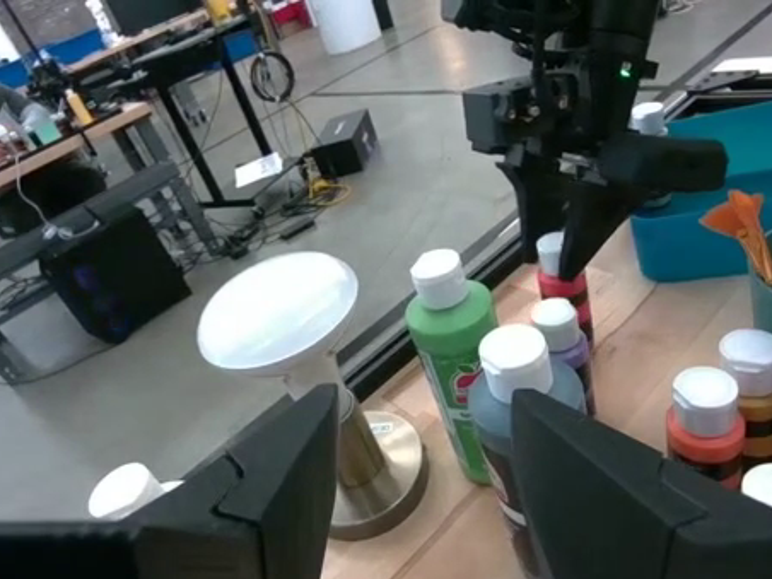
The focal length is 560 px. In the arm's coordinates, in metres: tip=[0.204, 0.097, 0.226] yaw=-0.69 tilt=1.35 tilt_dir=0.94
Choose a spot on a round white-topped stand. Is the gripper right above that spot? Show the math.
Round white-topped stand: pixel (277, 313)
Going straight down, the gripper lands: below the picture
Error right in the picture ≈ -0.083 m
Error up in the picture ≈ 0.166 m
Picture right, in the arm's axes = (cos(yaw), sin(yaw)) = (cos(-0.69), sin(-0.69)) = (0.771, -0.637)
Picture up, in the arm's axes = (-sin(yaw), cos(yaw)) = (0.637, 0.771)
Move = error right * picture right + error up * picture up = -0.083 * (0.771, -0.637) + 0.166 * (0.637, 0.771) = (0.042, 0.181) m
Goal = tip + move = (0.204, 0.097) + (0.042, 0.181) = (0.246, 0.278) m
Length of the move = sqrt(0.042^2 + 0.181^2) = 0.186 m
Lined up (within 0.02 m)? 0.186 >= 0.02, so no
